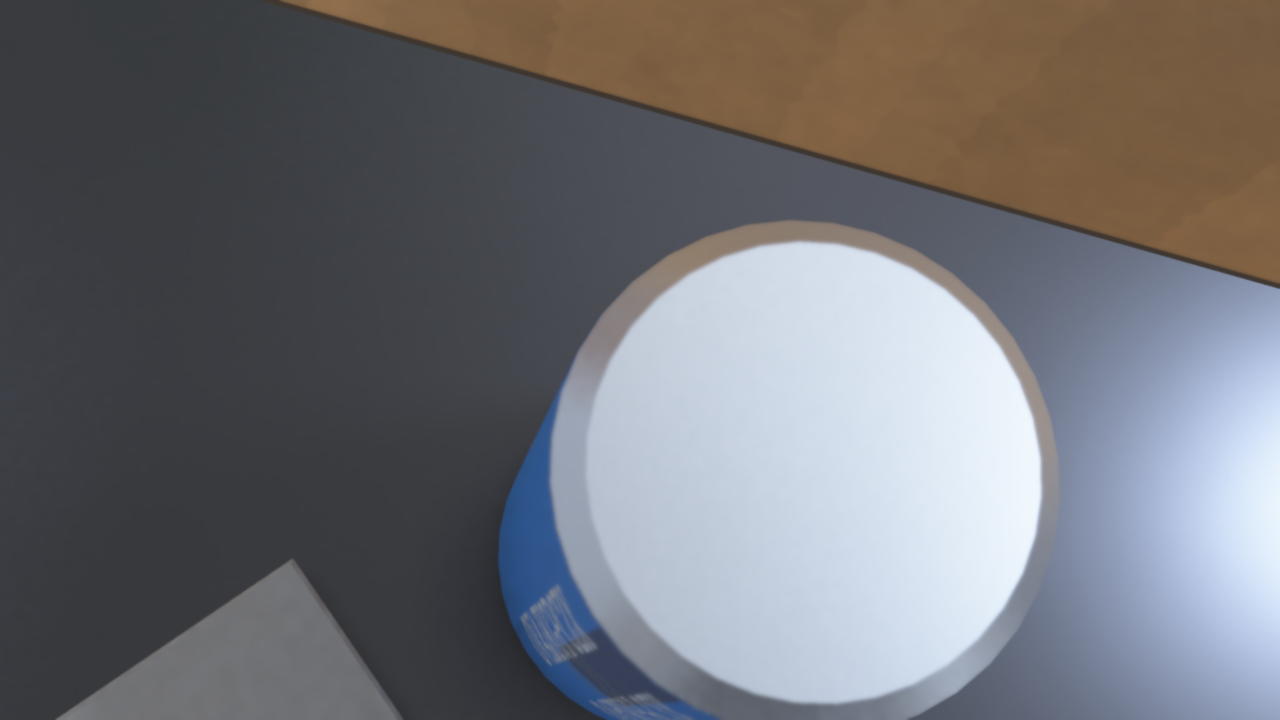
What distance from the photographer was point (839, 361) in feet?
0.74

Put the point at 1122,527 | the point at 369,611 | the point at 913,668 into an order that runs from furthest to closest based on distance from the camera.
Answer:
the point at 1122,527, the point at 369,611, the point at 913,668

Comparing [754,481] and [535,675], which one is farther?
[535,675]

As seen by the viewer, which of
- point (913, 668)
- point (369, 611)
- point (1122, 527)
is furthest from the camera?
point (1122, 527)

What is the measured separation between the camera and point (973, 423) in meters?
0.23

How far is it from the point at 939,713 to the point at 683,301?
0.15m

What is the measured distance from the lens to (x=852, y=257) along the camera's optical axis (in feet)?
0.75

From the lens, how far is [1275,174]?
0.92m

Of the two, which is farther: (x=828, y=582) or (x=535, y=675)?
(x=535, y=675)

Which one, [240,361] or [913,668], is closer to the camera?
[913,668]

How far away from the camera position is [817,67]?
925mm

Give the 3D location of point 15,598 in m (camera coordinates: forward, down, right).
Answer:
(0.322, 0.043, -0.113)

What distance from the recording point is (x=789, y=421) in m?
0.22

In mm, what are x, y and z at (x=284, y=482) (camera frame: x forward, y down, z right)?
(333, 23, -67)

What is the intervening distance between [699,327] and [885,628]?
44 mm

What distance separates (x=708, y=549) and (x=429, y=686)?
4.99 inches

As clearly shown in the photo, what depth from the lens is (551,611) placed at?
10.16 inches

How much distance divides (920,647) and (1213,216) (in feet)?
2.72

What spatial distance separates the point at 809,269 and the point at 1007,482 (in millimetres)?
37

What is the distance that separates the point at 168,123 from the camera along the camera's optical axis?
34.4cm

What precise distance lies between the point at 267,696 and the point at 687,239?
121 mm

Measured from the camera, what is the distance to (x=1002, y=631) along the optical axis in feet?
0.73

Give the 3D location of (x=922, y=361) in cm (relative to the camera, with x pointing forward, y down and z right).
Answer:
(22.6, 0.0, 3.6)
